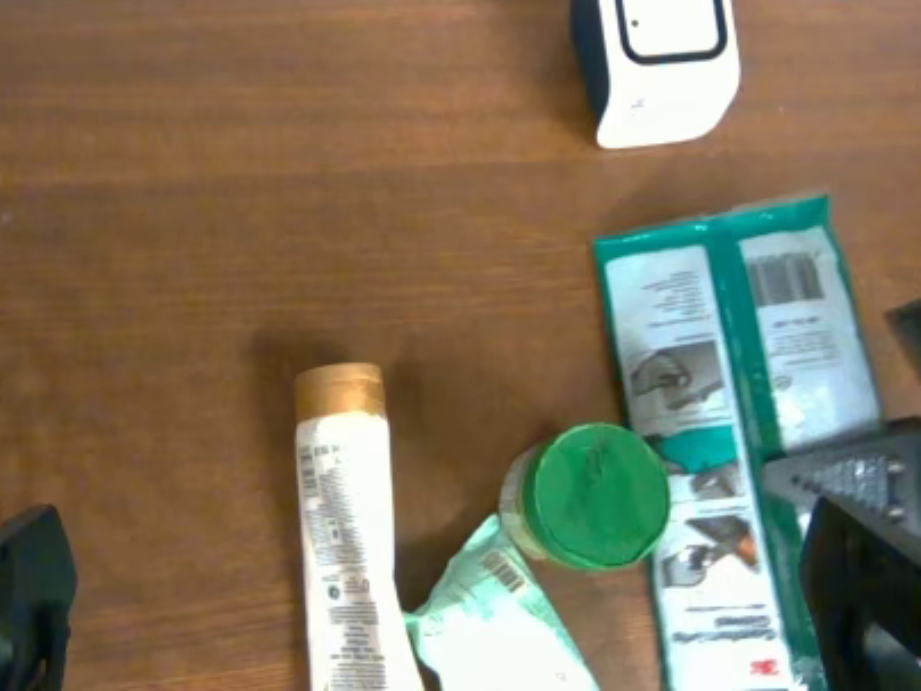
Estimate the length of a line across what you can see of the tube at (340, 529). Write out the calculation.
Physical span ≈ 4.7 cm
Endpoints: (302, 532), (392, 526)
Apparent span = √((392 − 302)² + (532 − 526)²) = 90 px
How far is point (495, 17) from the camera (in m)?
0.540
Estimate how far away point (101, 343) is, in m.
0.422
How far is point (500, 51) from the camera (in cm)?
53.0
